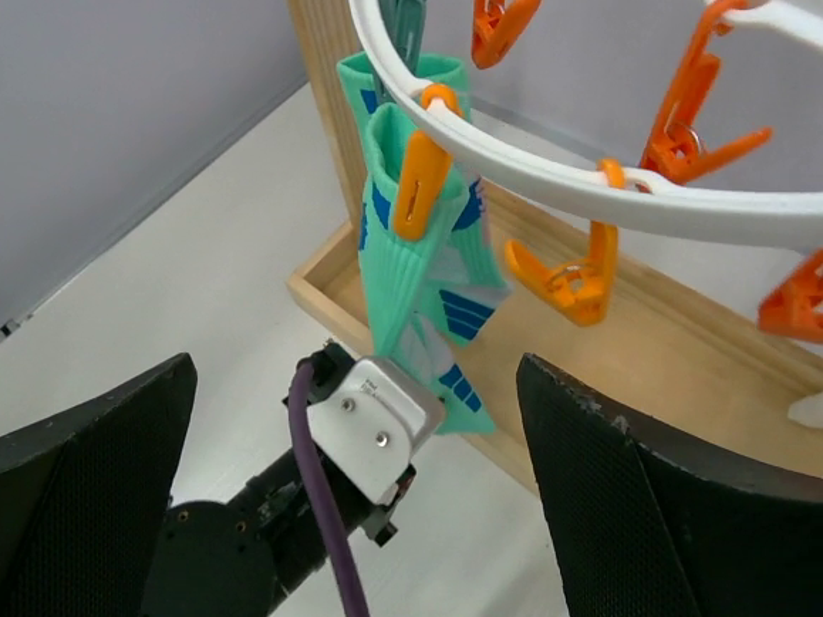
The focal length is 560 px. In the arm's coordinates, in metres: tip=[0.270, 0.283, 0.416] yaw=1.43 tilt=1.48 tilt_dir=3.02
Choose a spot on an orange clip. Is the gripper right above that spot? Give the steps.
Orange clip: pixel (577, 297)
Spot straight below the gripper: (392, 470)
Error right in the image ≈ 0.068 m
Error up in the image ≈ 0.031 m
Image right, in the arm's axes = (cos(yaw), sin(yaw)) = (cos(1.43), sin(1.43)) = (0.140, 0.990)
Image up, in the arm's axes = (-sin(yaw), cos(yaw)) = (-0.990, 0.140)
Move = error right * image right + error up * image up = 0.068 * (0.140, 0.990) + 0.031 * (-0.990, 0.140) = (-0.021, 0.072) m
Target = tip + move = (0.270, 0.283) + (-0.021, 0.072) = (0.249, 0.355) m
Distance to move = sqrt((-0.021)^2 + 0.072^2) = 0.075 m
Lined up (within 0.02 m)? 0.075 >= 0.02, so no
